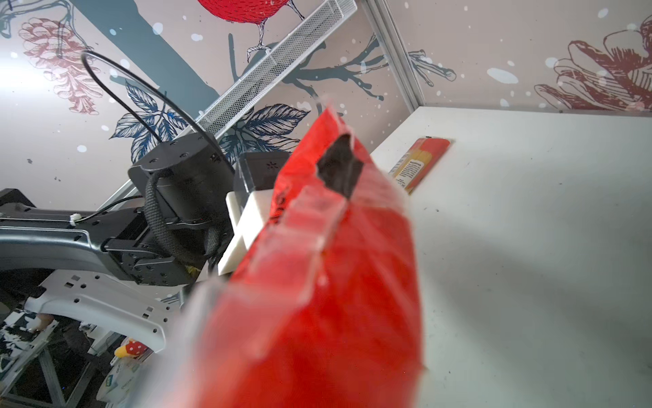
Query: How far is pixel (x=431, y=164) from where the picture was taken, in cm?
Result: It's about 49.8 cm away.
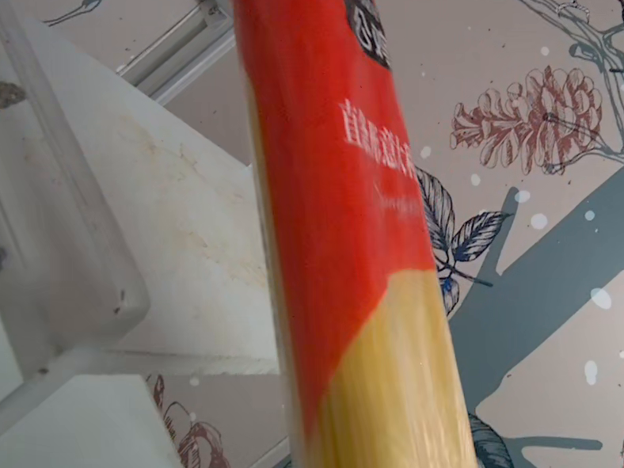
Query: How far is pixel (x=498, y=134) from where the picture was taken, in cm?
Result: It's about 56.8 cm away.
